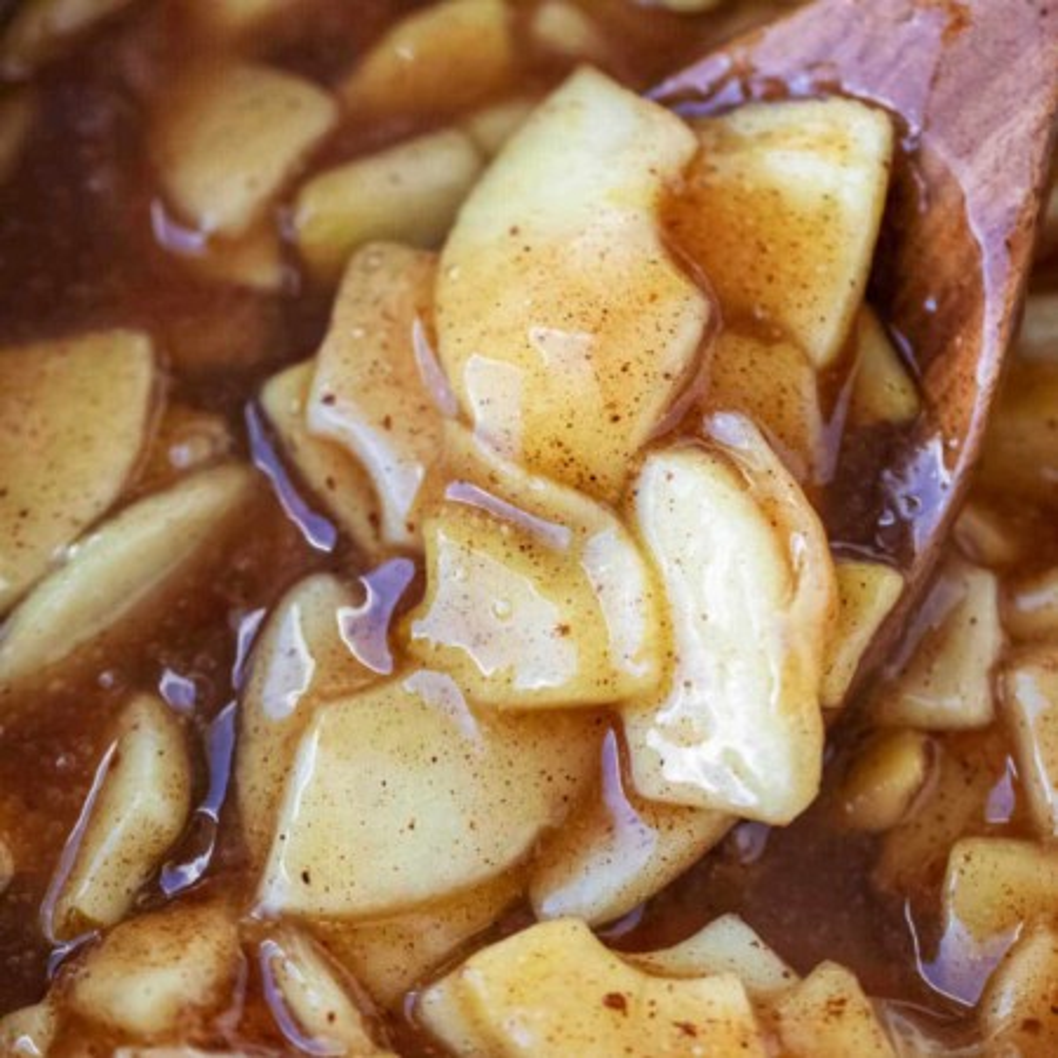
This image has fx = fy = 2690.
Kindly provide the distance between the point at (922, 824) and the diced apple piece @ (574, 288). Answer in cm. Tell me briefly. The Euclidean distance from the point at (922, 824) to the diced apple piece @ (574, 288) measures 6 cm.
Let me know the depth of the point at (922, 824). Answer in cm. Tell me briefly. The range from the camera to the point at (922, 824) is 26 cm.
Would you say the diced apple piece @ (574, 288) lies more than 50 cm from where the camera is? no
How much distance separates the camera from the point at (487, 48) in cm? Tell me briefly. Along the camera's viewing axis, the point at (487, 48) is 29 cm out.
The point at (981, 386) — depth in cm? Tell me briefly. The point at (981, 386) has a depth from the camera of 27 cm.
